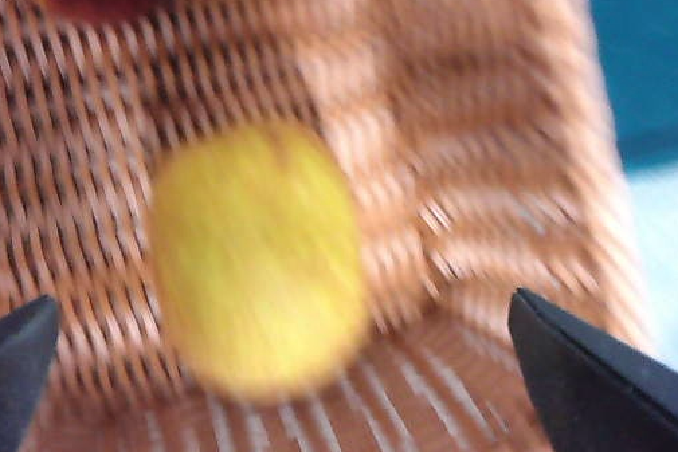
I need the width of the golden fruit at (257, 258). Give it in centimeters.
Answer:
About 5.3 cm
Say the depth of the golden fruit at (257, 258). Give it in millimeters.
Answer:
About 144 mm
